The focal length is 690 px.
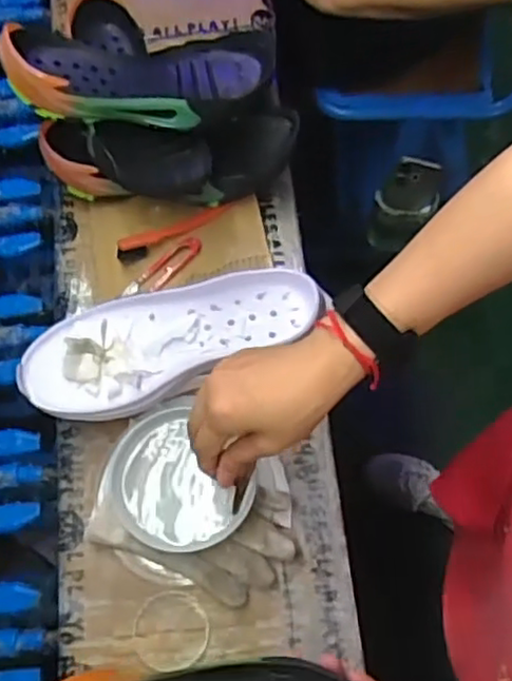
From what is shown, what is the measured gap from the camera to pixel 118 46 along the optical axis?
705 mm

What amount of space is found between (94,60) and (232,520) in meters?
0.431

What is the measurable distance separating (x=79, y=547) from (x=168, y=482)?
9.8 cm

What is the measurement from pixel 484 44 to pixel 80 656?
2.943 ft

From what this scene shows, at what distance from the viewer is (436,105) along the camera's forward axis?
1006 millimetres

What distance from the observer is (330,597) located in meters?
0.556

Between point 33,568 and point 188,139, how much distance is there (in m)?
0.507

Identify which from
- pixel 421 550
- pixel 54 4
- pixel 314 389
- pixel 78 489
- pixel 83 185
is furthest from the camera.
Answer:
pixel 421 550

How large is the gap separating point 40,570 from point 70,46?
1.829ft

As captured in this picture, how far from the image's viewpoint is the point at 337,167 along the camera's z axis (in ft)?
3.730

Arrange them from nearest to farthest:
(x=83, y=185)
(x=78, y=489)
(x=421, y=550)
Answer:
(x=78, y=489) → (x=83, y=185) → (x=421, y=550)

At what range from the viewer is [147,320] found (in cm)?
59.3

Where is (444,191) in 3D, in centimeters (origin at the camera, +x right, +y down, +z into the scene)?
(30.5, -24.0, 112.2)

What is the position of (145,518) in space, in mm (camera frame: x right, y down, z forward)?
(-85, 137, 527)

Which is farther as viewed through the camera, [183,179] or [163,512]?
[183,179]

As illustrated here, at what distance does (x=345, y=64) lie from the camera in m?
0.997

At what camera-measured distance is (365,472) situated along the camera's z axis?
1292 millimetres

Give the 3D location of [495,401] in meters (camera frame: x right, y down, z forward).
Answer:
(0.496, 0.126, 1.419)

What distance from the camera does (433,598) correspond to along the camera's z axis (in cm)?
120.8

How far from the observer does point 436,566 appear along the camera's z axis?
121.2 cm

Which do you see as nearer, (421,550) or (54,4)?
(54,4)

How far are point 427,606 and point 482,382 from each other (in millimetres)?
470
